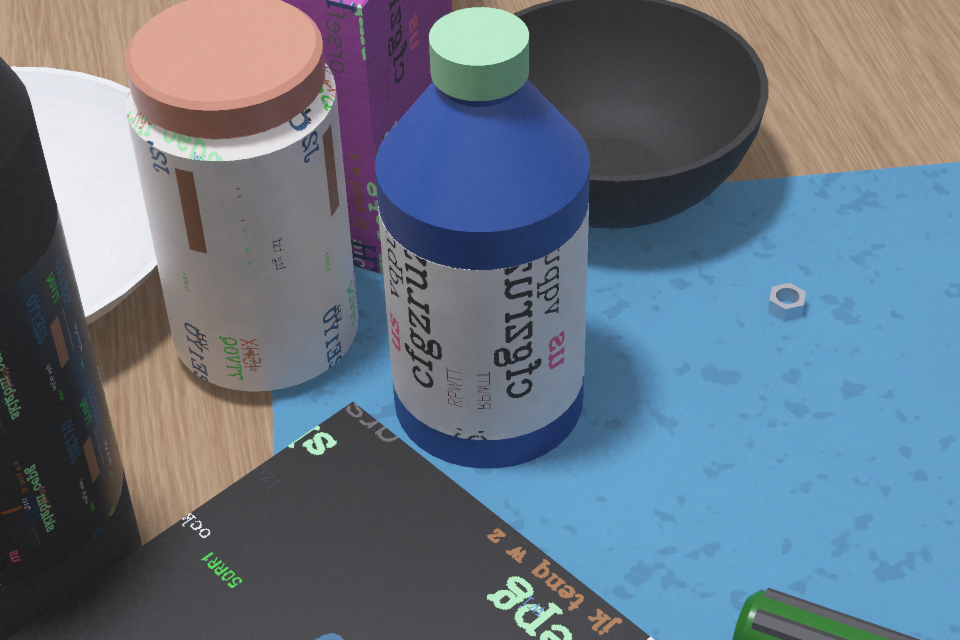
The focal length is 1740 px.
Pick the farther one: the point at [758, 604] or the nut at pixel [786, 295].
nut at pixel [786, 295]
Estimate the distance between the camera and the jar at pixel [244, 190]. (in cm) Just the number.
56.3
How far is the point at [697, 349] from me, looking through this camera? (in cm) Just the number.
64.6
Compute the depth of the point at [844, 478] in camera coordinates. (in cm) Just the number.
60.0
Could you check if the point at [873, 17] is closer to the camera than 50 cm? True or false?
false
